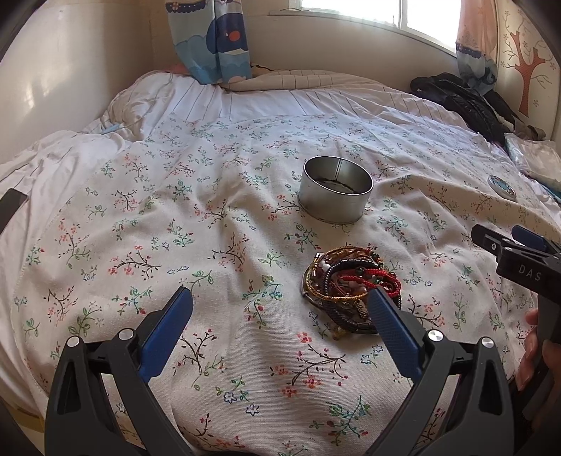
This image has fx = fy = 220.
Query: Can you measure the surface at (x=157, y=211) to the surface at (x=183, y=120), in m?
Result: They're about 0.449 metres apart.
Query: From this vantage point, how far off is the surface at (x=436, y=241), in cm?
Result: Maybe 25.3 centimetres.
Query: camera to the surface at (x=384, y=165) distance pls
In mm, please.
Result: Around 357 millimetres.
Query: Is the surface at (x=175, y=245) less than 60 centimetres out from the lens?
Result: yes
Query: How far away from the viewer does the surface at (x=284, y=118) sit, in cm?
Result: Depth: 57.3 centimetres.
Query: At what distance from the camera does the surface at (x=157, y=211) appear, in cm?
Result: About 26.3 centimetres.
